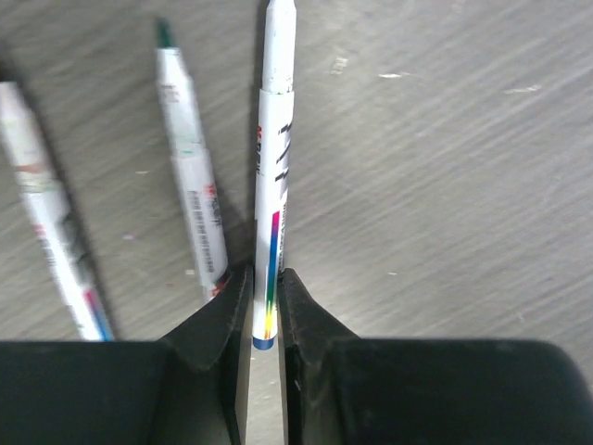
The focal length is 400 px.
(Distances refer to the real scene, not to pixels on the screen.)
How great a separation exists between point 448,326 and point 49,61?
0.19m

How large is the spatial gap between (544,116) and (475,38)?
0.04 m

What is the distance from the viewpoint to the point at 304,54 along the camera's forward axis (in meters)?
0.12

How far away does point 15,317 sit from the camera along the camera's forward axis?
136mm

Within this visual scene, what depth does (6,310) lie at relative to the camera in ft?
0.44

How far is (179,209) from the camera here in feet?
0.43

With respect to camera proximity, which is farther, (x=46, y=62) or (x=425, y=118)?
(x=425, y=118)

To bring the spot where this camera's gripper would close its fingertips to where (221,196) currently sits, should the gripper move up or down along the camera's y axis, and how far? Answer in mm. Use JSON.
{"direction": "up", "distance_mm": 29}

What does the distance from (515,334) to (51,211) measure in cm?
21.4

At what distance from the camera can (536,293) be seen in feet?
0.64

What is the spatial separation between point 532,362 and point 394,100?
11.0cm

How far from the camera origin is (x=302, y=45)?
0.12 metres

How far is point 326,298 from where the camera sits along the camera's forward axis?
16.6 centimetres

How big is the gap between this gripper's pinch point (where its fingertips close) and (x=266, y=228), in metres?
0.02

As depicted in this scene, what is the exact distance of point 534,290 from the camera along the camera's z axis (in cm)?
19.4

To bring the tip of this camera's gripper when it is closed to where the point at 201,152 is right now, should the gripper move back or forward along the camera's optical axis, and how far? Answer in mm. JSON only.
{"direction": "back", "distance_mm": 27}

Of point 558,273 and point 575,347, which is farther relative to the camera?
point 575,347

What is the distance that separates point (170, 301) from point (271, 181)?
0.06 metres

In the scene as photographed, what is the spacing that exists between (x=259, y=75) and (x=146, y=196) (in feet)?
0.17

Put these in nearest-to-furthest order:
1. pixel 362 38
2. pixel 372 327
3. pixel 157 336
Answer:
pixel 362 38, pixel 157 336, pixel 372 327

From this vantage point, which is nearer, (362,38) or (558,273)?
(362,38)

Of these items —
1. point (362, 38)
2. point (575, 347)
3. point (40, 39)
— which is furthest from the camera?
point (575, 347)

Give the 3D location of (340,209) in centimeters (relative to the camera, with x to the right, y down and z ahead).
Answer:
(1.6, -0.4, 14.7)

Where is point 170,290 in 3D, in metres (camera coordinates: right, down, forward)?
(-0.047, 0.025, 0.146)

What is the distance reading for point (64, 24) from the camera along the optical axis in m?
0.10

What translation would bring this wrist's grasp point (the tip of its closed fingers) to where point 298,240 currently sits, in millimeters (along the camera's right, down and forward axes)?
(13, -13, 0)

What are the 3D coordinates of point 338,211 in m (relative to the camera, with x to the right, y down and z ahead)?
(0.015, -0.004, 0.147)
